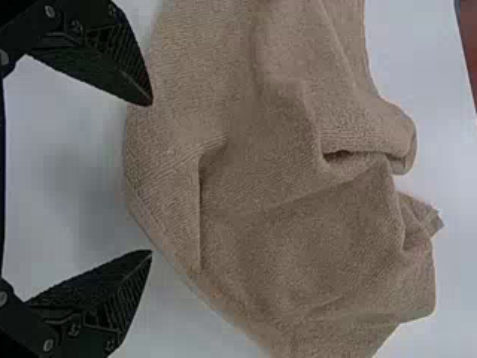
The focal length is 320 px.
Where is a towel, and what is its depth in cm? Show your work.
Position in the image: (270, 145)
Endpoints: (125, 179), (392, 179)
Apparent size = 392 - 125 = 267 px
Actual size ~ 22.8 cm
Distance = focal length * actual size / apparent size = 320 * 22.8 / 267 = 27.3 cm
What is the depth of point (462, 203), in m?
0.450
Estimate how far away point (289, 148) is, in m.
0.262
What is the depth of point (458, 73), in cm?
45.7
